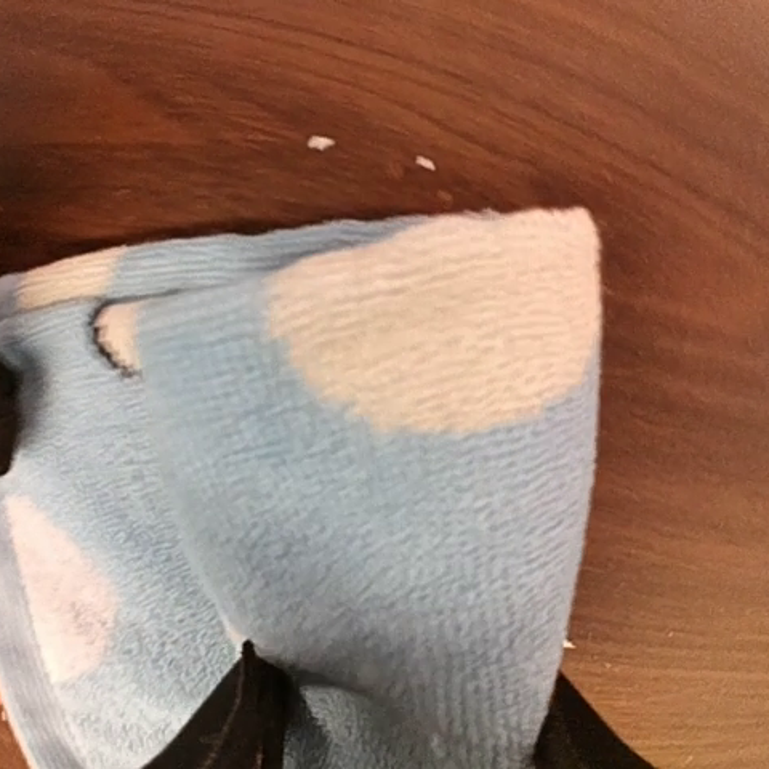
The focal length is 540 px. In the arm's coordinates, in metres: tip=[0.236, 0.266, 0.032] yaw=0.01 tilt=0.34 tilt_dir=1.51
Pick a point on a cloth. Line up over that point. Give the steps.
Cloth: pixel (306, 441)
Where the gripper would land: (393, 672)
Offset right in the image ≈ -0.013 m
Offset up in the image ≈ 0.046 m
Image right, in the arm's axes = (cos(yaw), sin(yaw)) = (cos(0.01), sin(0.01)) = (1.000, 0.010)
Image up, in the arm's axes = (-sin(yaw), cos(yaw)) = (-0.010, 1.000)
Move = offset right * image right + offset up * image up = -0.013 * (1.000, 0.010) + 0.046 * (-0.010, 1.000) = (-0.013, 0.046) m
Goal = tip + move = (0.236, 0.266) + (-0.013, 0.046) = (0.223, 0.312) m
Length of the move = sqrt((-0.013)^2 + 0.046^2) = 0.048 m
Lined up before the move (within 0.02 m)? 0.048 >= 0.02, so no
